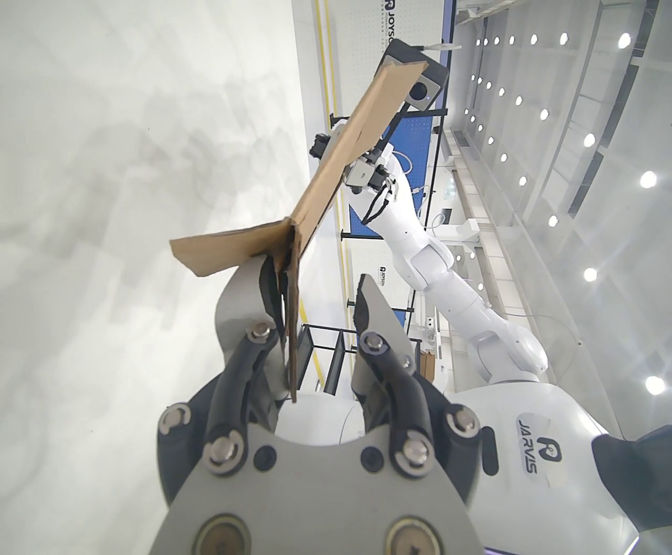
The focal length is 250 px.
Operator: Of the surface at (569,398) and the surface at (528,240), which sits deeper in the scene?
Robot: The surface at (528,240).
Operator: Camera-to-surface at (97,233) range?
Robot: 186 mm.
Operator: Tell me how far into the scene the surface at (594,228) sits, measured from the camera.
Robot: 3174 mm.
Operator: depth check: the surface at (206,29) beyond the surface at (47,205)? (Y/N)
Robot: Y.
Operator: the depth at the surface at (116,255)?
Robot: 203 mm.
